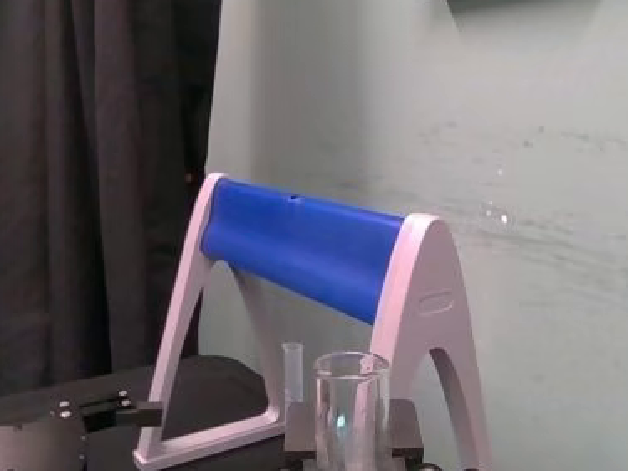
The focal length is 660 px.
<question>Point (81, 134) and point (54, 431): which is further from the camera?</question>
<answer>point (81, 134)</answer>
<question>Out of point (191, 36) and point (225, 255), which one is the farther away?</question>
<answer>point (191, 36)</answer>
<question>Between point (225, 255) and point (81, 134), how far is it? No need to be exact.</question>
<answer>59 centimetres</answer>
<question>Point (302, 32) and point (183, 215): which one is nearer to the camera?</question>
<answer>point (183, 215)</answer>
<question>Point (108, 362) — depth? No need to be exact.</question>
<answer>111 centimetres</answer>
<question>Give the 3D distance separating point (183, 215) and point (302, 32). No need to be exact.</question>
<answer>41 centimetres</answer>
